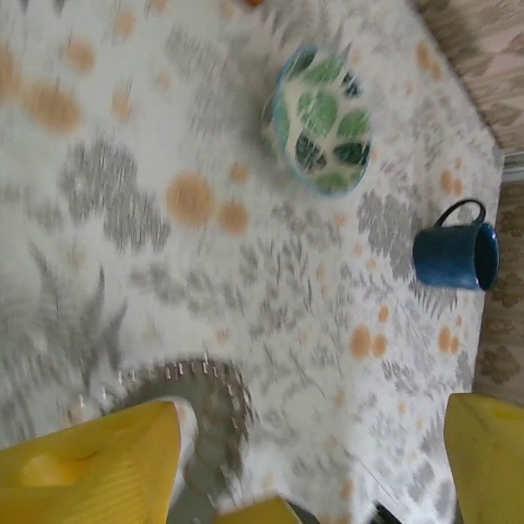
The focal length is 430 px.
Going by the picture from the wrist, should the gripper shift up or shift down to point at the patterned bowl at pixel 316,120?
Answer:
up
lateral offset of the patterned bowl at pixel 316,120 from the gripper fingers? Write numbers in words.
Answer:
right: eight millimetres
